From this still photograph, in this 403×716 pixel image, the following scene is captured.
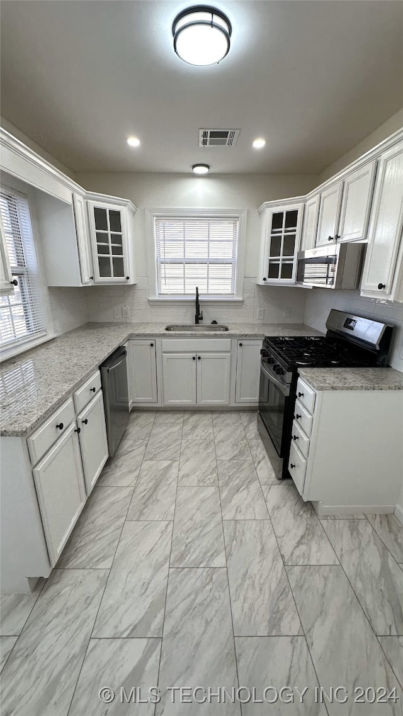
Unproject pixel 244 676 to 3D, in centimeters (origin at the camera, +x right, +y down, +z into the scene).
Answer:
(17, 128, 110)

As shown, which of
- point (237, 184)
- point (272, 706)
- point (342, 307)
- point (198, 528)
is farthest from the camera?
point (237, 184)

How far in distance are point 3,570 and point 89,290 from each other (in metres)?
2.79

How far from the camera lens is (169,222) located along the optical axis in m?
3.28

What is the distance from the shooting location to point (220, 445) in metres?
2.59

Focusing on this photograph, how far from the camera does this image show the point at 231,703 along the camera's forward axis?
3.41 ft

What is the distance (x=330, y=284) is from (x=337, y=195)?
28.2 inches

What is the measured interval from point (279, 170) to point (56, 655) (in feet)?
13.4

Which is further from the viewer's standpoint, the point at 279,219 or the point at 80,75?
the point at 279,219

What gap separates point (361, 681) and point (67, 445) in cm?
165

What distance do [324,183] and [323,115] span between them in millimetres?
464

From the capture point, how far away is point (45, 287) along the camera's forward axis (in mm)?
2504

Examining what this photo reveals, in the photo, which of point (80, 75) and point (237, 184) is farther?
point (237, 184)

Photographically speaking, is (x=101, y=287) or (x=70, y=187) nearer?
(x=70, y=187)

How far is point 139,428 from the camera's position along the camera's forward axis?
9.46ft

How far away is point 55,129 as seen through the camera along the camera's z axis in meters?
2.20

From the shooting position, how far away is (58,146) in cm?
248

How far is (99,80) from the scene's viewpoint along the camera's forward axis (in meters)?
1.67

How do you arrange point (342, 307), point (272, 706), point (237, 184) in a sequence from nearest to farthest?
point (272, 706), point (342, 307), point (237, 184)

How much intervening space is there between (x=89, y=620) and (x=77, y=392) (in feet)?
3.61

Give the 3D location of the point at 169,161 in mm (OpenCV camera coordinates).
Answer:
(-330, -2002, 2797)

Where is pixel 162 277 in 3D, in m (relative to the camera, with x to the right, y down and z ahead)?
(-0.48, -1.00, 3.41)

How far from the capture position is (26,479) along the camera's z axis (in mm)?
1183
